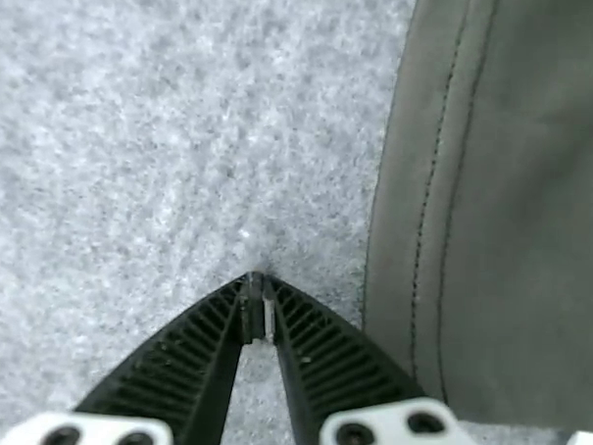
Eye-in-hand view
Query: From the camera, how far is the hem at pixel column 409, row 179 (centimetres)?
Result: about 11.2 cm
Query: So how far away from us is point column 31, row 300 in this picture (centimetres)?
Result: about 12.1 cm
Query: Report the depth value at point column 543, row 193. I need it in centimetres.
Result: about 11.5 cm
Query: depth of point column 435, row 190
I need it in centimetres.
Result: about 11.2 cm
Query: What is the depth value of point column 447, row 204 (centimetres)?
Result: about 11.3 cm
Query: I'd like the distance from the camera to point column 438, row 211. I need it in centimetres.
Result: about 11.3 cm
